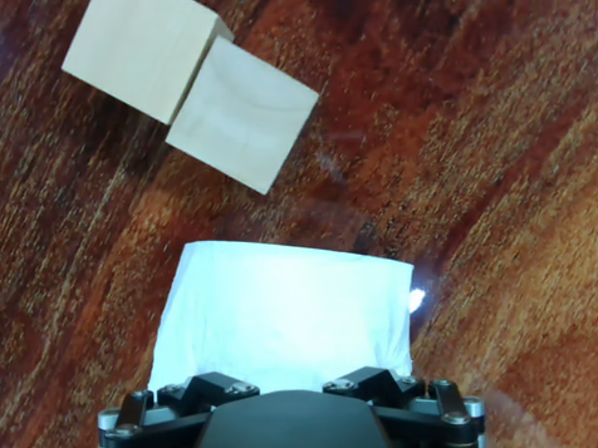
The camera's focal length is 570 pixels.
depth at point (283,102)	0.284 m
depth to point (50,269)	0.359 m
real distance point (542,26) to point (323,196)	0.161 m
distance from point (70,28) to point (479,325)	0.310 m
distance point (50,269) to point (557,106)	0.328 m
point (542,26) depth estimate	0.336 m
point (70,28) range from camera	0.339 m
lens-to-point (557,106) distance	0.343 m
